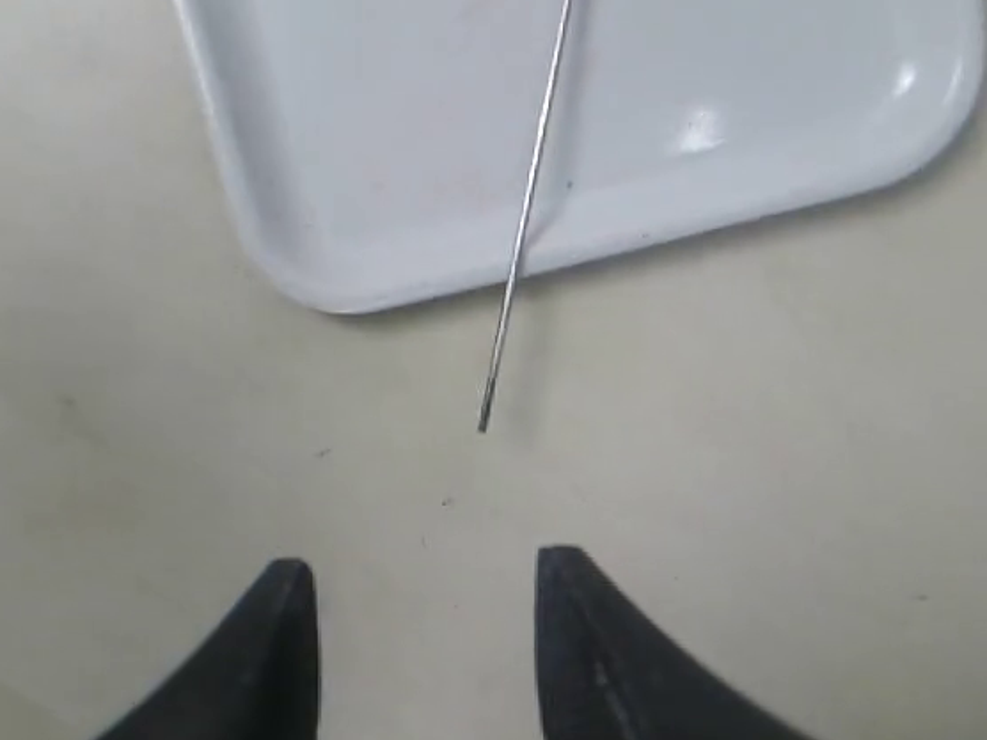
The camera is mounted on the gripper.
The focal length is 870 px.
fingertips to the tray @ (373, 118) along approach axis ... 5.7 inches.
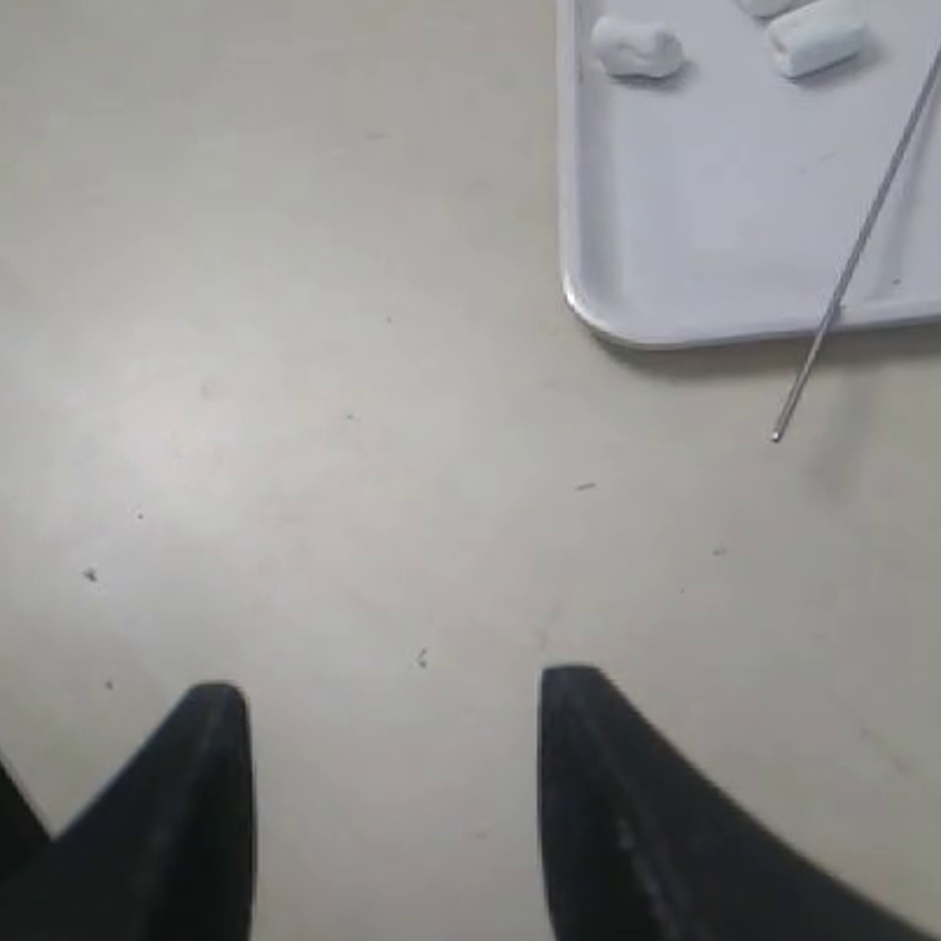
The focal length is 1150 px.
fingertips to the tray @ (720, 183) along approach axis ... 10.5 inches.
